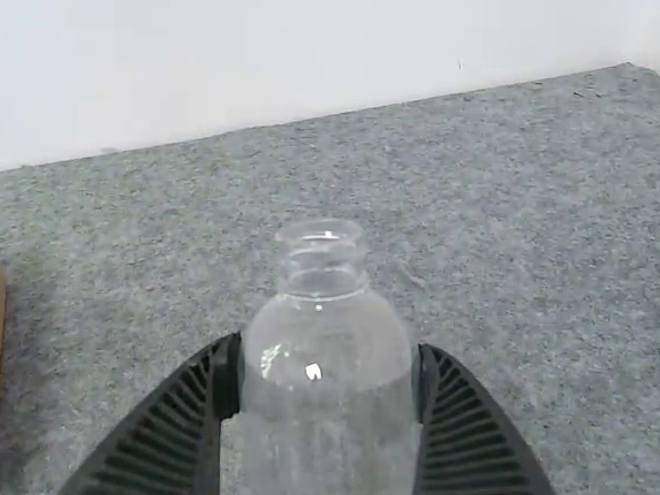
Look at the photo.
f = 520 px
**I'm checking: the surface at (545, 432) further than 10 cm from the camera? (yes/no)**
Yes

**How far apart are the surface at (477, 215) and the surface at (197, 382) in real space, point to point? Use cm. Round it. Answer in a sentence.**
Measured point to point, the surface at (477, 215) and the surface at (197, 382) are 30 cm apart.

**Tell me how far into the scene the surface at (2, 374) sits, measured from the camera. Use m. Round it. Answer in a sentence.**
Seen from the camera, the surface at (2, 374) lies at a depth of 0.30 m.

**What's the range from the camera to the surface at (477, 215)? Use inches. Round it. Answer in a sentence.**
The surface at (477, 215) has a depth from the camera of 15 in.

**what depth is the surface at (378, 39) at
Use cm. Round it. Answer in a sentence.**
The surface at (378, 39) sits 45 cm from the camera.

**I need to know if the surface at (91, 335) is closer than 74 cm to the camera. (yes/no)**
Yes

